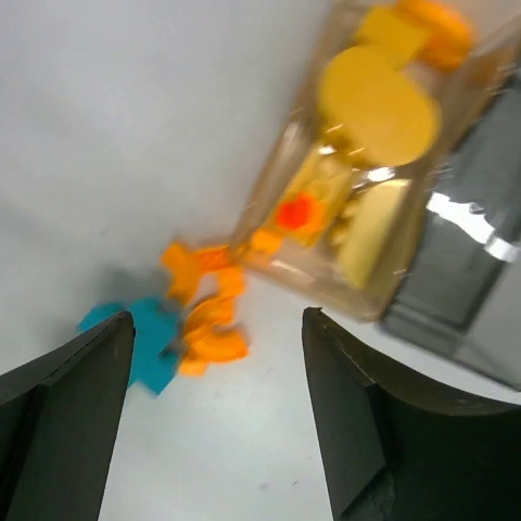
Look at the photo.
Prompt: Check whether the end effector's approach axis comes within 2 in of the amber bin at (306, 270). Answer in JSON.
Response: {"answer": false}

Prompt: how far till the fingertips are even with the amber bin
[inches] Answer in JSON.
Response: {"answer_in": 3.5}

